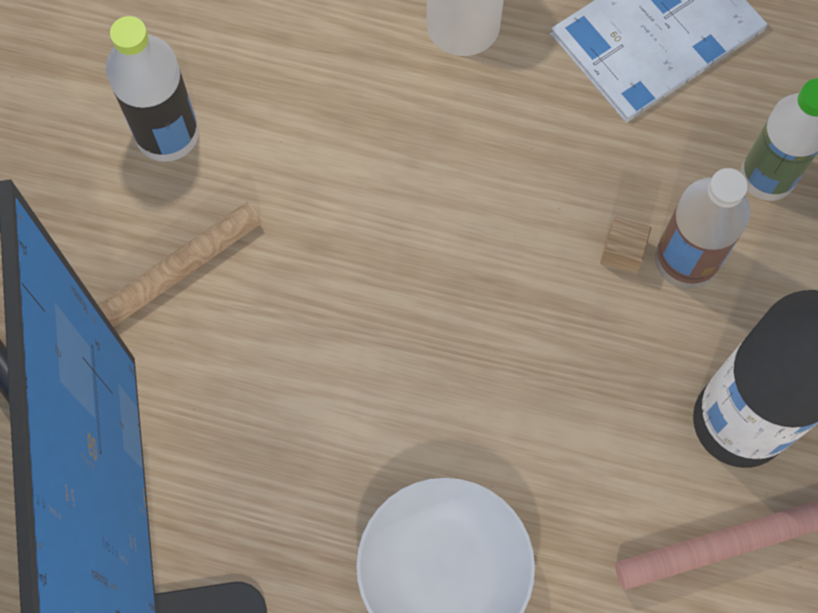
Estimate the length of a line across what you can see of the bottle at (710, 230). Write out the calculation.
Real size ~ 5.8 cm
Edge pixels: (673, 212), (735, 243)
Apparent size = sqrt((735 - 673)**2 + (243 - 212)**2) = 69 px
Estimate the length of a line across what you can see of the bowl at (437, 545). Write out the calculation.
Real size ~ 14.7 cm
Edge pixels: (359, 545), (530, 545)
Apparent size = 530 - 359 = 171 px
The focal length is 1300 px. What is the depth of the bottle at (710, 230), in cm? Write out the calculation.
Distance = focal length * real size / apparent size = 1300 * 5.8 / 69 = 109.3 cm
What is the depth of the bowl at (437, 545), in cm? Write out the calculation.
Distance = focal length * real size / apparent size = 1300 * 14.7 / 171 = 111.8 cm
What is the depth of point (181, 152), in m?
1.26
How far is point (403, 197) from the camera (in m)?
1.26
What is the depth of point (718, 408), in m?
1.10
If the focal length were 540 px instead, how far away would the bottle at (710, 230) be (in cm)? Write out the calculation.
Distance = focal length * real size / apparent size = 540 * 5.8 / 69 = 45.4 cm
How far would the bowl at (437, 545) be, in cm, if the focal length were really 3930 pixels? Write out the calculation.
Distance = focal length * real size / apparent size = 3930 * 14.7 / 171 = 337.8 cm
